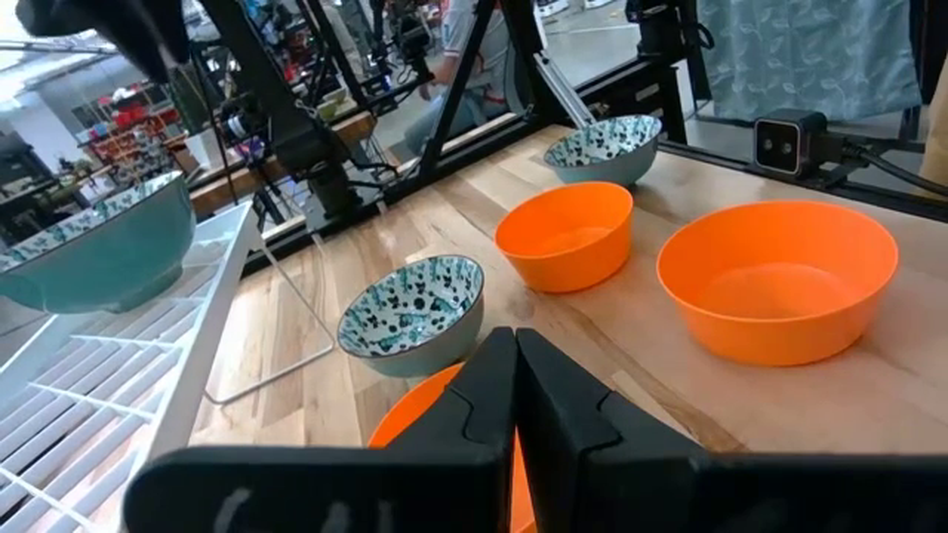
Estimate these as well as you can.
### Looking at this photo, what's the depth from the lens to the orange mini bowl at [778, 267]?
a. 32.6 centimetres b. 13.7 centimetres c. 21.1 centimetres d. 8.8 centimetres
a

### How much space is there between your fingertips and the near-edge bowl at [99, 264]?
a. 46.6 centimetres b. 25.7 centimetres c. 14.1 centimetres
b

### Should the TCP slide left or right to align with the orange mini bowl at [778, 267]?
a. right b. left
a

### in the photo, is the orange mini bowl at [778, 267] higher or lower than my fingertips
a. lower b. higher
b

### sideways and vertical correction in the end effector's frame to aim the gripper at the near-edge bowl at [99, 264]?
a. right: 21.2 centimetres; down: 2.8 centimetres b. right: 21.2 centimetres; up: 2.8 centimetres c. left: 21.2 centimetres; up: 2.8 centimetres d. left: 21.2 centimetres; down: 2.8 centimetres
d

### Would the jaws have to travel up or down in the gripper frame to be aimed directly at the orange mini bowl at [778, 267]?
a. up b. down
b

